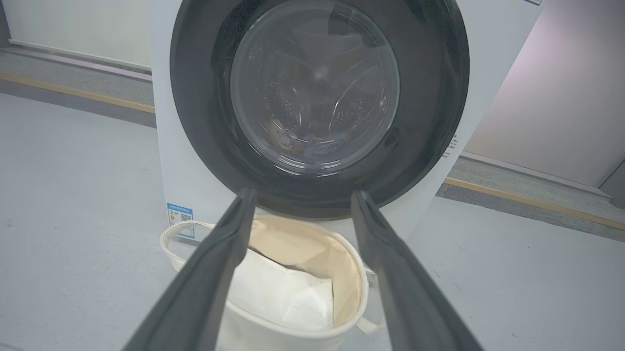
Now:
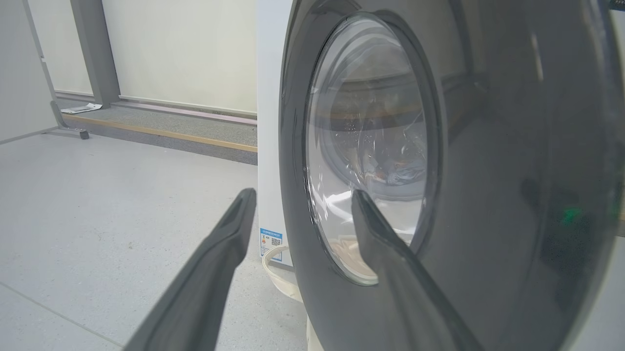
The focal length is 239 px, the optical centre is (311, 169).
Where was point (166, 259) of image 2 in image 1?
[55, 237]
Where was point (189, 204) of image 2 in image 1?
[91, 176]
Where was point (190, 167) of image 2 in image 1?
[98, 132]
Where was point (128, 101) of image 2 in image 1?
[22, 48]
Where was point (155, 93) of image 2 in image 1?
[57, 41]
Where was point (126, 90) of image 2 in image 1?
[18, 35]
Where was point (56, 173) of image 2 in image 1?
out of view
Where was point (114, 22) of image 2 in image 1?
out of view
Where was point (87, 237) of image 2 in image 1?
out of view
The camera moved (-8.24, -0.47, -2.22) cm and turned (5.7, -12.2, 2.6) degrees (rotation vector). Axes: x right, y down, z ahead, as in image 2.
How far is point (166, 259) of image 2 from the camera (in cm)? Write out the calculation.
In image 1: (55, 237)
Lens distortion: too large to triangulate
Depth by eye ≈ 74.9 cm
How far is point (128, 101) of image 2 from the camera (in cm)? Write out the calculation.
In image 1: (22, 48)
Lens distortion: too large to triangulate
Depth by eye ≈ 172.5 cm
